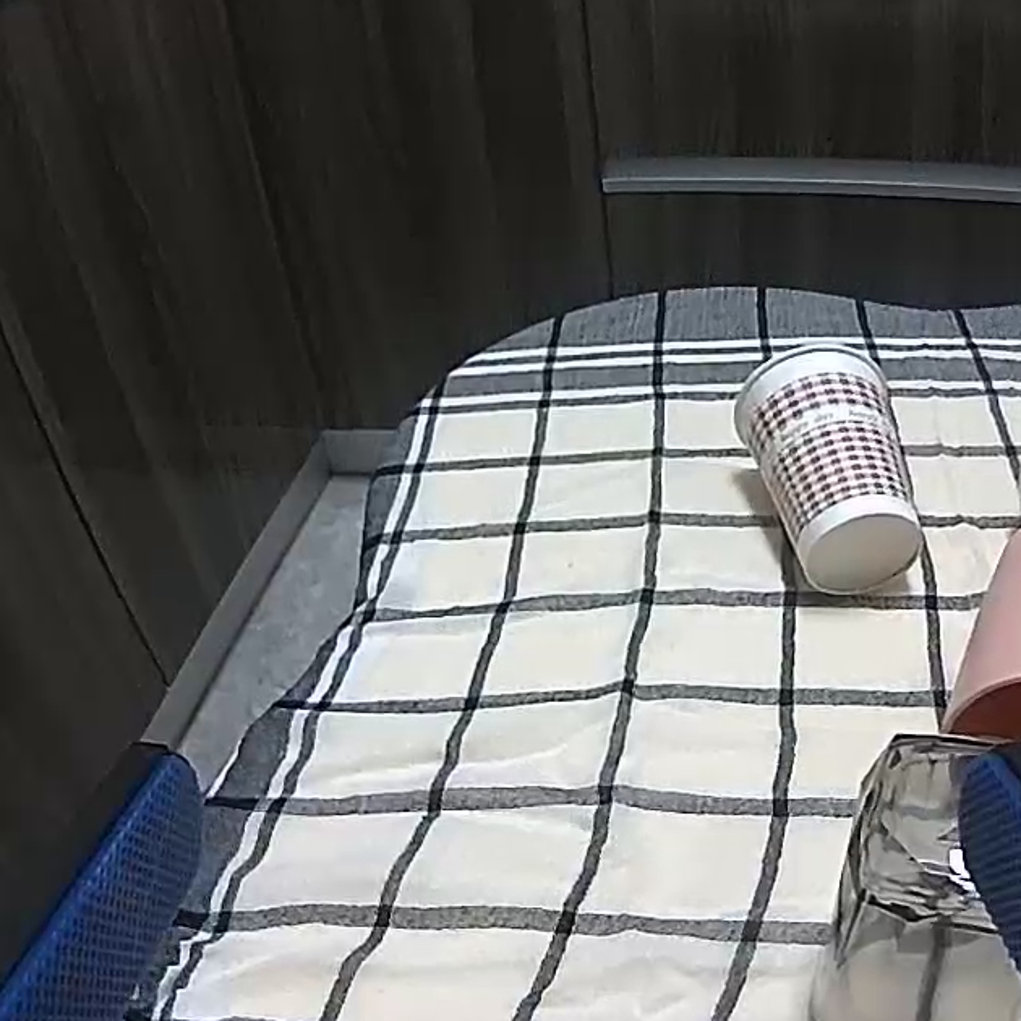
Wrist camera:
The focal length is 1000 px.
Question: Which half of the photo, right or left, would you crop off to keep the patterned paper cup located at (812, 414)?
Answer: Left

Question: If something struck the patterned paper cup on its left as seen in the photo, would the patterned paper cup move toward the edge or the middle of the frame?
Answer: The edge

